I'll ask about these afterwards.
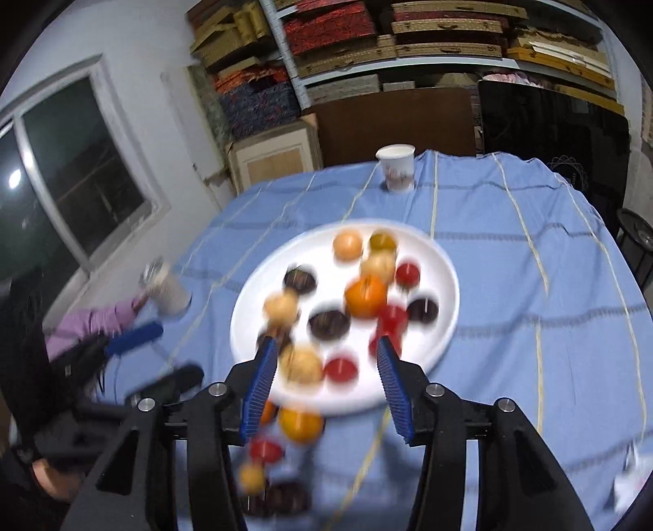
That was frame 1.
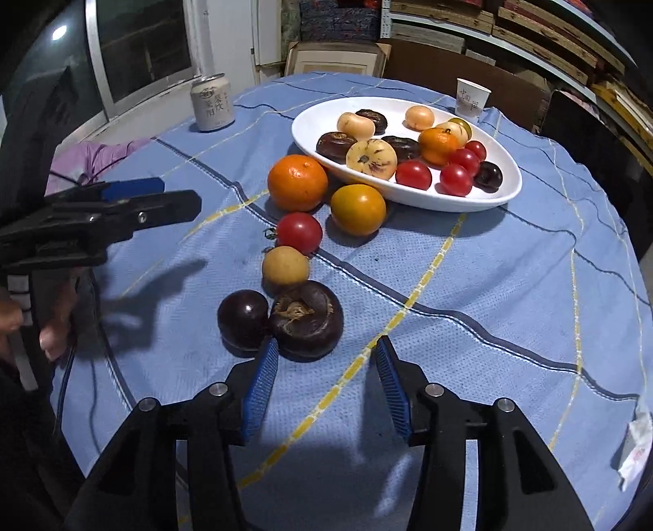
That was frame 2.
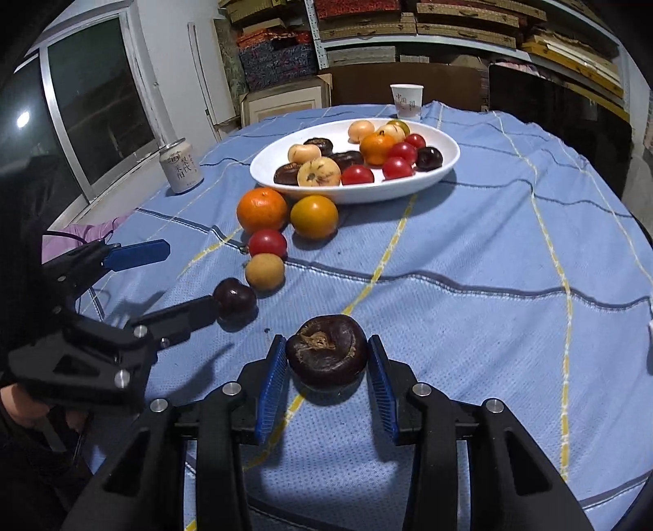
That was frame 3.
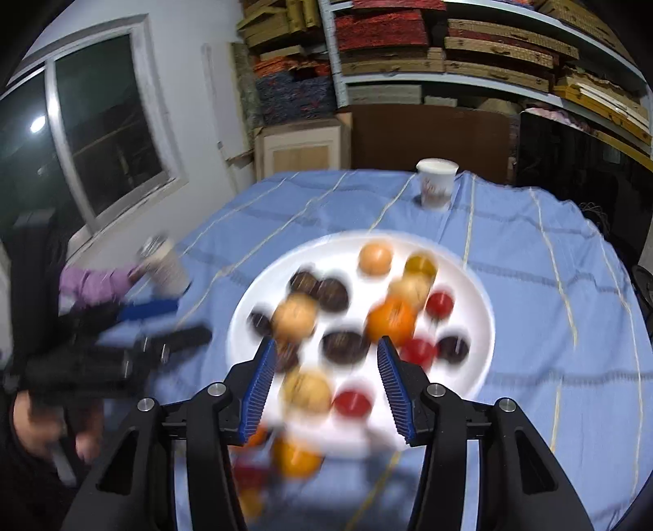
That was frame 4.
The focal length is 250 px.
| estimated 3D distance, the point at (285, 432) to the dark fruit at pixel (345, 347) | 3.5 inches |
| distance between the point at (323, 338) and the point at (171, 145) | 56.4 inches |
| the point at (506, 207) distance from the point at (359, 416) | 18.8 inches |
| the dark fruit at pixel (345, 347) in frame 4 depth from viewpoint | 8.2 inches |
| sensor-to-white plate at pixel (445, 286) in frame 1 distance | 9.4 inches |
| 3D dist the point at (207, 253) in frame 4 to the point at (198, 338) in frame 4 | 12.2 inches |
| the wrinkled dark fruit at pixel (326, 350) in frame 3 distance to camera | 4.5 inches |
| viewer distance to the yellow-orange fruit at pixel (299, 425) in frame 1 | 7.0 inches |
